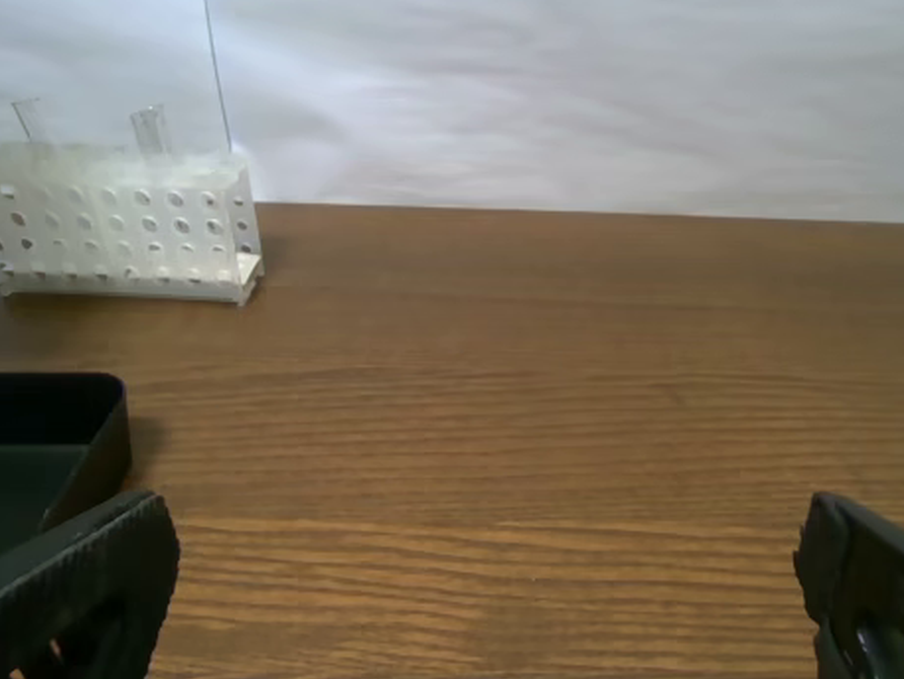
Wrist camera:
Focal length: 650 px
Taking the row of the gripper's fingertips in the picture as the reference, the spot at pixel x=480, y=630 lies below it.
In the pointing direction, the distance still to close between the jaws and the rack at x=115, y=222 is 13.2 inches.
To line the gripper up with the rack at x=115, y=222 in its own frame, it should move 10.0 inches left and 2.6 inches down.
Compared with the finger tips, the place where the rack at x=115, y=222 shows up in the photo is higher.
